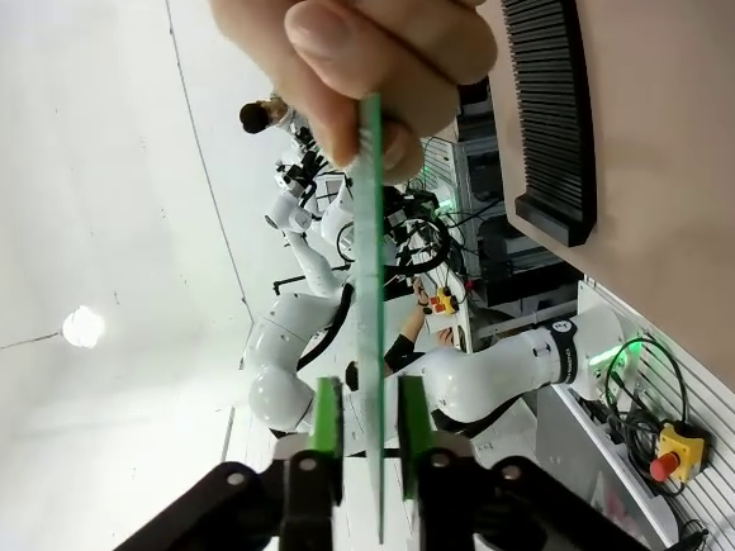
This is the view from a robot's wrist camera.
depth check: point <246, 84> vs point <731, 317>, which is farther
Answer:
Point <246, 84>.
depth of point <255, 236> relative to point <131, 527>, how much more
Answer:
2.35 m.
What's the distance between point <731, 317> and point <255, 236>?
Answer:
5.11 m.
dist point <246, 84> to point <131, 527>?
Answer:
4.33 m.
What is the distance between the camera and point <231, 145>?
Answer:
4.67 m.
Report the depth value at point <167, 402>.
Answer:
4.26 m.
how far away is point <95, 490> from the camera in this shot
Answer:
3.15 m.
